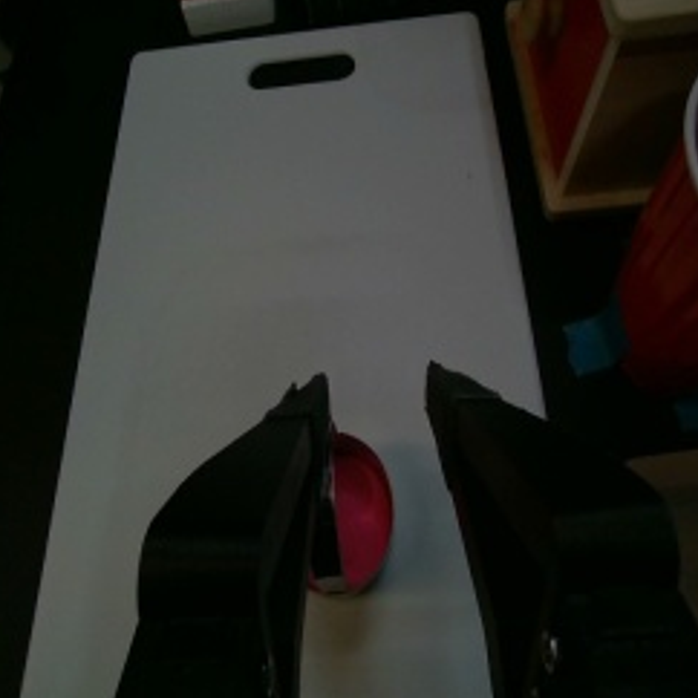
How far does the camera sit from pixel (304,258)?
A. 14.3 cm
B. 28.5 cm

B. 28.5 cm

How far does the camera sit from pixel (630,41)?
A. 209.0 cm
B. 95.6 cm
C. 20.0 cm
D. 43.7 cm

C. 20.0 cm

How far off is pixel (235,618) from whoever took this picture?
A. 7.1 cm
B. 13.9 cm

A. 7.1 cm

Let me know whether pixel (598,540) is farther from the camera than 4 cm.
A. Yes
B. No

A. Yes

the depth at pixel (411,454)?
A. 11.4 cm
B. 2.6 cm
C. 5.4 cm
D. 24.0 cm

D. 24.0 cm

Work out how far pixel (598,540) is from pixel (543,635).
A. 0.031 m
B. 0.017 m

B. 0.017 m

